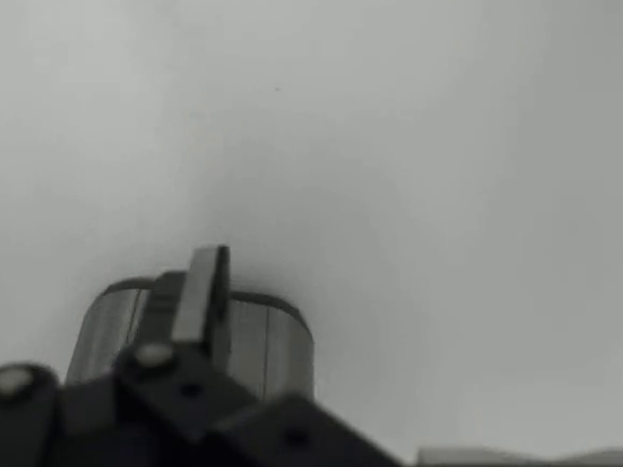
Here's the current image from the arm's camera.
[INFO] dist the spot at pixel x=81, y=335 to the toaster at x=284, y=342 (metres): 0.128
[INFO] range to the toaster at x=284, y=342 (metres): 0.472
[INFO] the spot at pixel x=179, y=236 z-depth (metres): 0.490
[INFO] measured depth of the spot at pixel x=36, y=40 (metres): 0.431
